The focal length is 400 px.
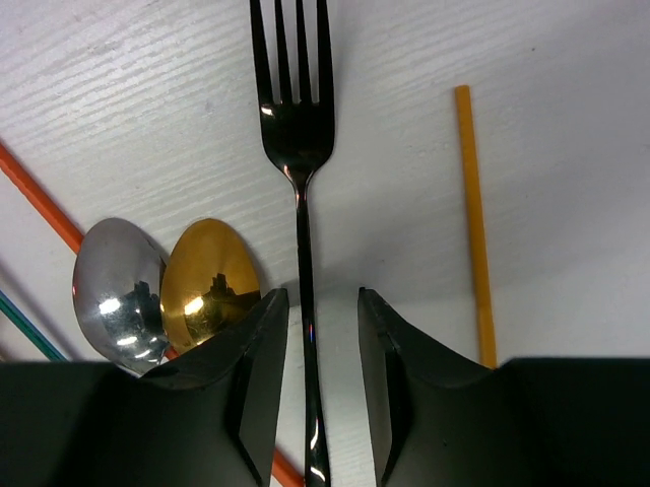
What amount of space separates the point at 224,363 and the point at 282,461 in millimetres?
123

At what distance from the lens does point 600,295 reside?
0.15m

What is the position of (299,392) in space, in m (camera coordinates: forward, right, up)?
(0.165, -0.009, -0.062)

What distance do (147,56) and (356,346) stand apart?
0.408ft

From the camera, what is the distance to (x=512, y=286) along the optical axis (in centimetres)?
14.7

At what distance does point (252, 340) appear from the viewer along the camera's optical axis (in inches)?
3.67

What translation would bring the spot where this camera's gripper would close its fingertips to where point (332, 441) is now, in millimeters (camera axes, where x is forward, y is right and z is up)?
(25, 5, -67)

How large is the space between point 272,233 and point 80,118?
73 mm

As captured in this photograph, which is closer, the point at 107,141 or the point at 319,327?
the point at 107,141

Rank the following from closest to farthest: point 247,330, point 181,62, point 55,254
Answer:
point 247,330, point 181,62, point 55,254

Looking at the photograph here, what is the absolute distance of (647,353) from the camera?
15.6 cm

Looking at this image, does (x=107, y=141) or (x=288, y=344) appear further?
(x=288, y=344)

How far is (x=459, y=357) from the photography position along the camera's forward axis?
80 millimetres

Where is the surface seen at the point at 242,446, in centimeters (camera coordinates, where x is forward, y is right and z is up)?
(6.5, -1.3, -3.4)

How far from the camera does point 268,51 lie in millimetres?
122

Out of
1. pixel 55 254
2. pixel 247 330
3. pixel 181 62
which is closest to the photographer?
pixel 247 330

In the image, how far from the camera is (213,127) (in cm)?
13.0

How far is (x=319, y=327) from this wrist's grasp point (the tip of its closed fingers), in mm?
13

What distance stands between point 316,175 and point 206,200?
39 millimetres

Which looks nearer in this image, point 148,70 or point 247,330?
point 247,330

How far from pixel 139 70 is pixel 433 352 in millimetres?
118

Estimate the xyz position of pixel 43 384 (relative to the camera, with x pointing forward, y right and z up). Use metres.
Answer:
(0.033, -0.023, -0.012)

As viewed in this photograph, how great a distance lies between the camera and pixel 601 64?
0.12 meters

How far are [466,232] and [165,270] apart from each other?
0.11 metres

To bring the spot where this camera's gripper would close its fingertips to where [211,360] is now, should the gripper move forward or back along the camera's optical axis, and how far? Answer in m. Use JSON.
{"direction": "back", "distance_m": 0.069}

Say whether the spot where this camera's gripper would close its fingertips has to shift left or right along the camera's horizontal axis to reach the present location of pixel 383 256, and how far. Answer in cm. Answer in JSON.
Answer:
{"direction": "right", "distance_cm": 2.2}

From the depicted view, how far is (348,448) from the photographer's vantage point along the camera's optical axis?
0.575ft
